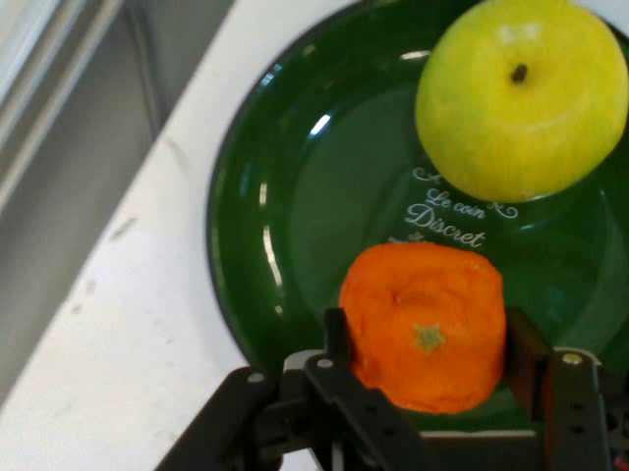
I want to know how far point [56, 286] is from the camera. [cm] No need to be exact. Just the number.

60

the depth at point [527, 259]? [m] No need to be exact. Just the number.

0.28

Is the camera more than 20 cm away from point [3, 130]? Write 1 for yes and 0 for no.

1

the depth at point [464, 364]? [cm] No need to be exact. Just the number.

16

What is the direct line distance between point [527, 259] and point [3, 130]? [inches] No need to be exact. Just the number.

14

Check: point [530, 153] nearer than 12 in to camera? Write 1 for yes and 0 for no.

1

